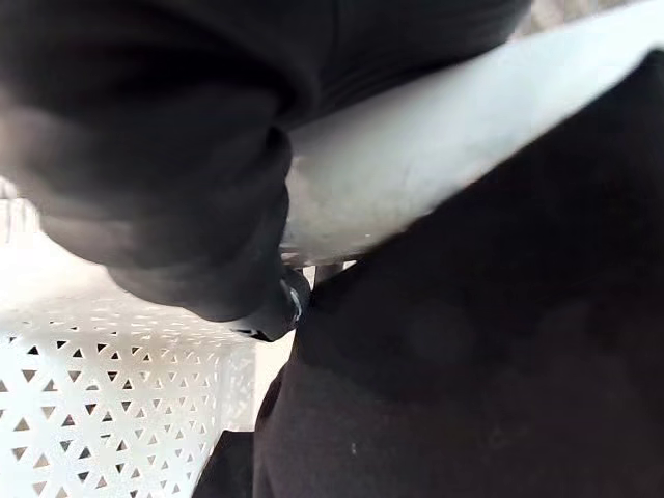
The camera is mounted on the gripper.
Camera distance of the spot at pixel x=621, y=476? 2.4 inches
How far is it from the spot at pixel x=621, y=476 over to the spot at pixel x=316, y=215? 3.5 inches
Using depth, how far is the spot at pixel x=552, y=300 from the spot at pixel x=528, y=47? 2.3 inches
